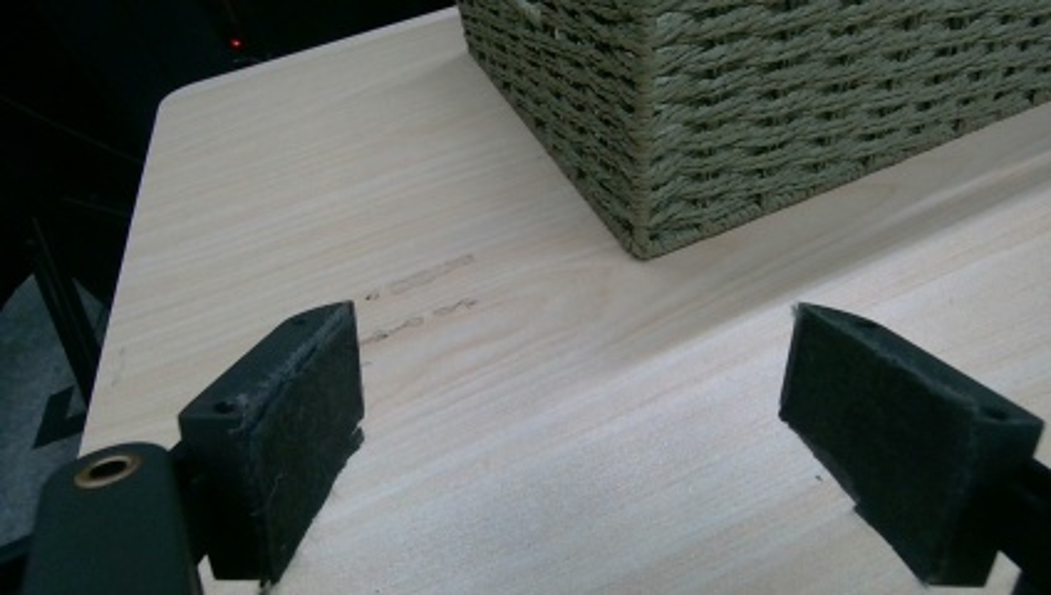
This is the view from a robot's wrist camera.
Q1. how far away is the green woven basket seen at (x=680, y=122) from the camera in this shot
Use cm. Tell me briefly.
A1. 19.1 cm or so.

